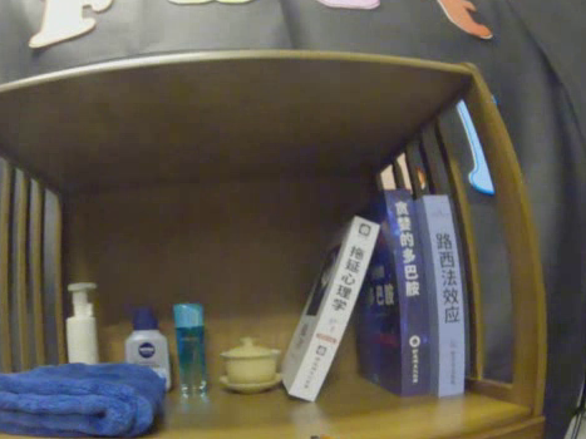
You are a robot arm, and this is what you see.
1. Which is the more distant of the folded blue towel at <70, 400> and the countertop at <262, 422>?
The countertop is the more distant one.
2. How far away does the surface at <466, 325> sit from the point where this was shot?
It's roughly 0.417 m from the lens.
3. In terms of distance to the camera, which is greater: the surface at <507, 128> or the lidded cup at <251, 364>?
Farther: the surface at <507, 128>
